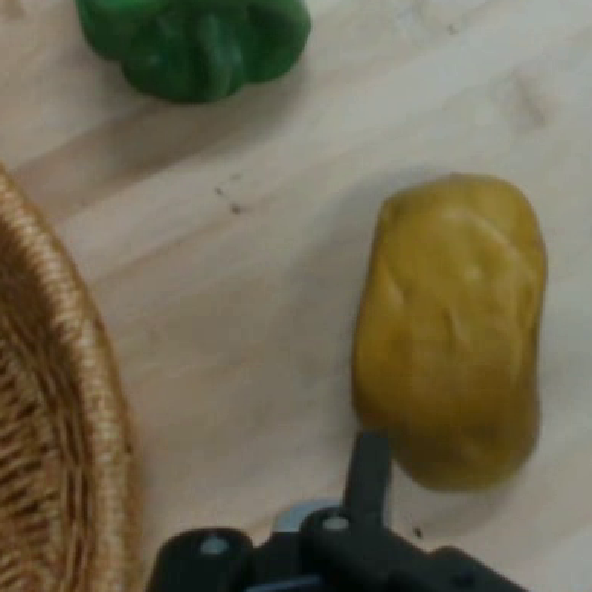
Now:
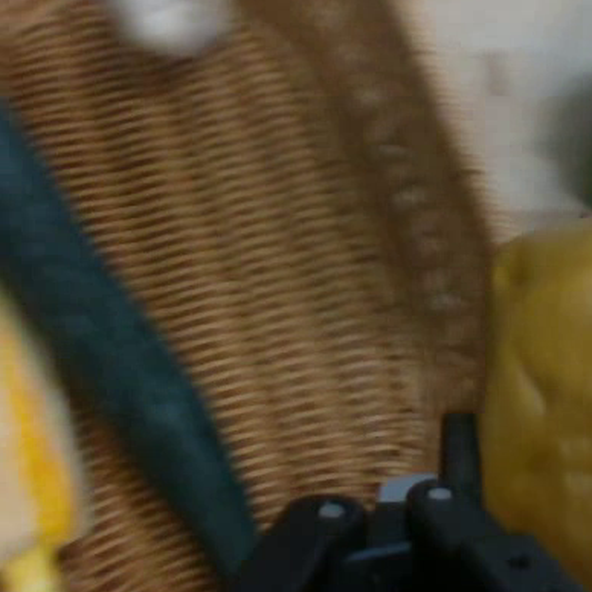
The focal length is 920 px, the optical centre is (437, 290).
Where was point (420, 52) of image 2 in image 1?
out of view
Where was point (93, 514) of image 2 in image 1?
out of view
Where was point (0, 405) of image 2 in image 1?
out of view
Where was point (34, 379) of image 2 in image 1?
out of view
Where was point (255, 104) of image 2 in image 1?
out of view
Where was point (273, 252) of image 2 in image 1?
out of view
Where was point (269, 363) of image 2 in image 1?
out of view
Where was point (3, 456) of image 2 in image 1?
out of view
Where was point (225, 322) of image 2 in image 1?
out of view
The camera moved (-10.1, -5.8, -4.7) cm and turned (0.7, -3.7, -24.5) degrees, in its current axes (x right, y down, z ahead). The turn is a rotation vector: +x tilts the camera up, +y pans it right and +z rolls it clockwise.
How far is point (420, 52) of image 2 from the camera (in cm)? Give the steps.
Match in image 1: out of view, so can't triangulate
Depth by eye ≈ 32.0 cm
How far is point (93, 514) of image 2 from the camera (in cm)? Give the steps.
Match in image 1: out of view, so can't triangulate
Depth by eye ≈ 34.4 cm
